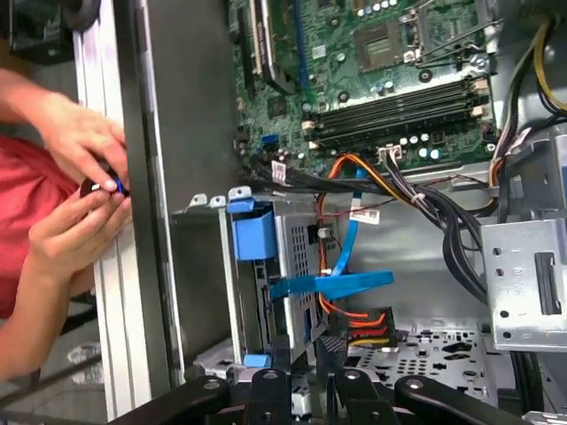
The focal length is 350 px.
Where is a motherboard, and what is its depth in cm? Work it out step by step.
Location: (368, 79)
Edge pixels: (236, 87), (489, 87)
Span in the image = 489 - 236 = 253 px
Actual span ≈ 24.9 cm
Distance = focal length * actual span / span in the image = 350 * 24.9 / 253 = 34.4 cm
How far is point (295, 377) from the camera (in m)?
0.231
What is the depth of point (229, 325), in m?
0.330
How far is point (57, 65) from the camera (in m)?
1.831
